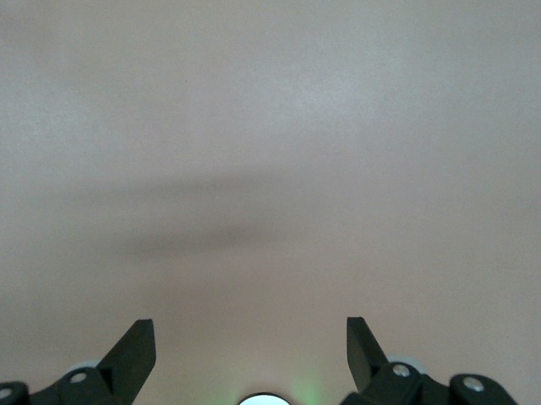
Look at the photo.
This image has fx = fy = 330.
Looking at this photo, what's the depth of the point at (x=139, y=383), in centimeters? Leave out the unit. 13.1
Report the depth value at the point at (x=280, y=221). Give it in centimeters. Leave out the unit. 64.0
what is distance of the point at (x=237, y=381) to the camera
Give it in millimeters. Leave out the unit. 718
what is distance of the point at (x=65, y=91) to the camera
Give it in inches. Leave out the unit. 22.9
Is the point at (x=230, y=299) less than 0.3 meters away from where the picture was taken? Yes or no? no
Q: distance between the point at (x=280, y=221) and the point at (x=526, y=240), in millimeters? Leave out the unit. 489
